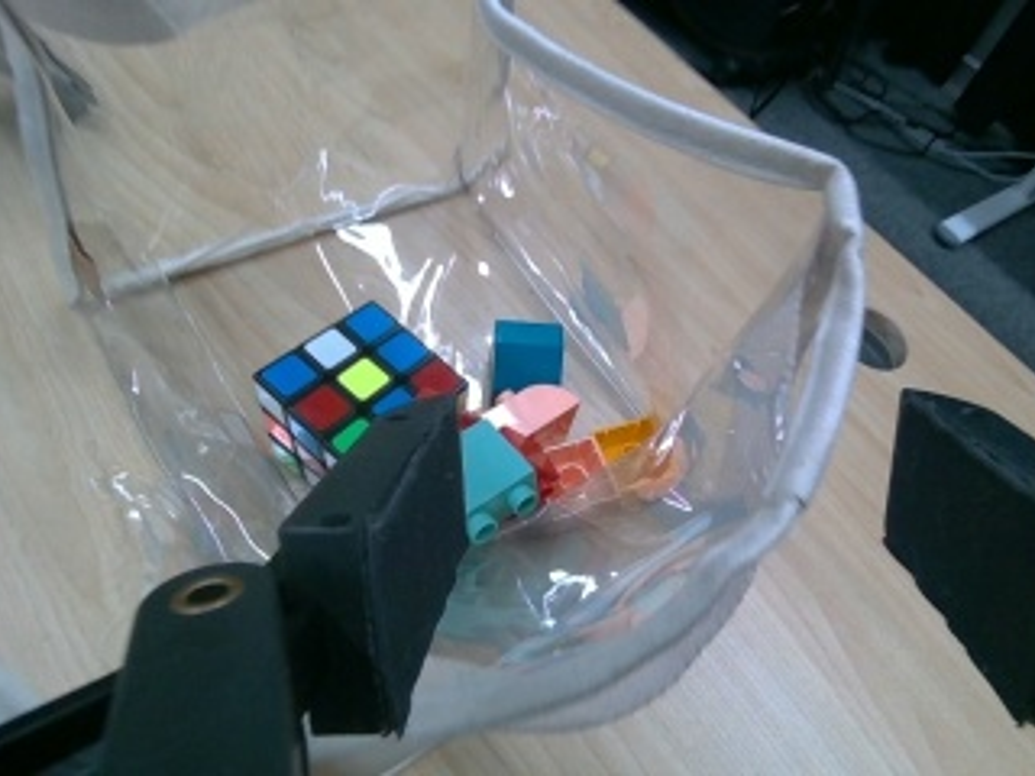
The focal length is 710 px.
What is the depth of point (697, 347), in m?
0.393
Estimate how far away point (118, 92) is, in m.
0.386
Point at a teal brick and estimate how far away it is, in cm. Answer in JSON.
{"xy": [499, 476], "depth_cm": 25.8}
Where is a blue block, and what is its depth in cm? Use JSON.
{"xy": [525, 357], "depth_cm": 32.1}
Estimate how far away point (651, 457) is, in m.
0.320
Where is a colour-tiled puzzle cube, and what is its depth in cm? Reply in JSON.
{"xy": [357, 379], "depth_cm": 26.0}
